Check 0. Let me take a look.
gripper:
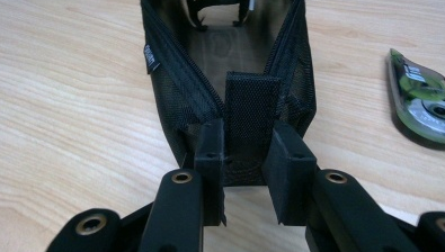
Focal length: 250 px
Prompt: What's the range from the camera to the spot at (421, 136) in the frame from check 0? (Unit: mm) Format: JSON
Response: {"result_mm": 159}

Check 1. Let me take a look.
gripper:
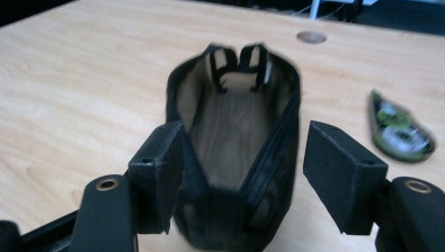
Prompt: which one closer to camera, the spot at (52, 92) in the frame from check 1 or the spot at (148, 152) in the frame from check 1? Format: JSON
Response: {"result": "spot at (148, 152) in the frame from check 1"}

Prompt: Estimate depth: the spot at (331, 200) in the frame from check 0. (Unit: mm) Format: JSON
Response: {"result_mm": 62}

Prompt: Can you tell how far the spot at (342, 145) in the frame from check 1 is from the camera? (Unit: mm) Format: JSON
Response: {"result_mm": 79}

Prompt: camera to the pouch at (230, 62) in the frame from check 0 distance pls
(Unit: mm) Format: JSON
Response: {"result_mm": 227}

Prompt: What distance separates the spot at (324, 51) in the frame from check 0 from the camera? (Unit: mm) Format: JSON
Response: {"result_mm": 236}

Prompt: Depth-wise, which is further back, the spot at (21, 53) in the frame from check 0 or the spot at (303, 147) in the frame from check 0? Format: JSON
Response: {"result": "spot at (21, 53) in the frame from check 0"}

